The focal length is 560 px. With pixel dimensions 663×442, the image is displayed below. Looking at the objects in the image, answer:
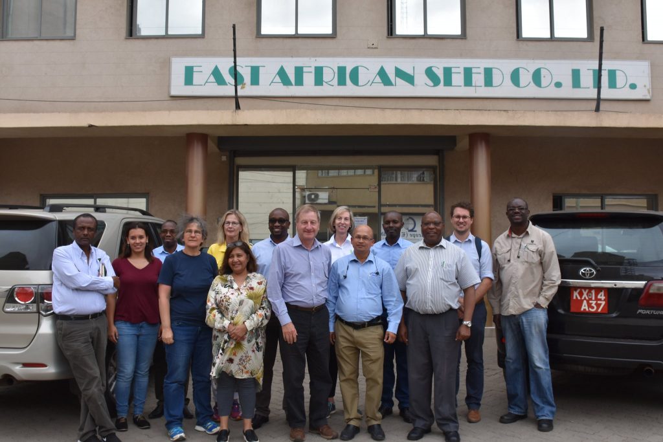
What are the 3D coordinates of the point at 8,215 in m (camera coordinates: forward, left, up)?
(4.55, 2.62, 0.04)

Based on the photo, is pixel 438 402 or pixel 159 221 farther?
pixel 159 221

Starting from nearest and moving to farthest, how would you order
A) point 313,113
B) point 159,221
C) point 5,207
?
point 5,207
point 159,221
point 313,113

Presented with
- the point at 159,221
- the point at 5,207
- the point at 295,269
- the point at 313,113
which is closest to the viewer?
the point at 295,269

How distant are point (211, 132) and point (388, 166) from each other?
3.43m

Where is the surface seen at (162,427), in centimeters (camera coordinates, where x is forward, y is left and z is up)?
(483, 145, -178)

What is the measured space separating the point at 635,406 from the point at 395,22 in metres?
7.31

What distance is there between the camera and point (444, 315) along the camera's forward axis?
4551 millimetres

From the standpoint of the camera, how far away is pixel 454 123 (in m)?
9.24

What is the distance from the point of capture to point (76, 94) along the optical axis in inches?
392

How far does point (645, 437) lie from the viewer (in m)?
4.55

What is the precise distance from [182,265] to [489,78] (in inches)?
283

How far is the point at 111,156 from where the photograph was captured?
36.0 feet

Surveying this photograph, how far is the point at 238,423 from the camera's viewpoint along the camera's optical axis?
4977 mm

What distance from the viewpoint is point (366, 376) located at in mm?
4668

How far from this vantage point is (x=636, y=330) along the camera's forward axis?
4.66 metres

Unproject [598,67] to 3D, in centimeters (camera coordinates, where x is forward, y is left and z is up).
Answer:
(970, -463, 266)

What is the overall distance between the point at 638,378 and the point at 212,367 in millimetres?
4936

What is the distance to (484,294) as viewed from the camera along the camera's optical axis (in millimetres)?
4891

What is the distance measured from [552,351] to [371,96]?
596 centimetres

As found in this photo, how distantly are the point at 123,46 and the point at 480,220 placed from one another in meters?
7.01

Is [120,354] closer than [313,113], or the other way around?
[120,354]

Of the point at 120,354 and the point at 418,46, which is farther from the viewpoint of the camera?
the point at 418,46
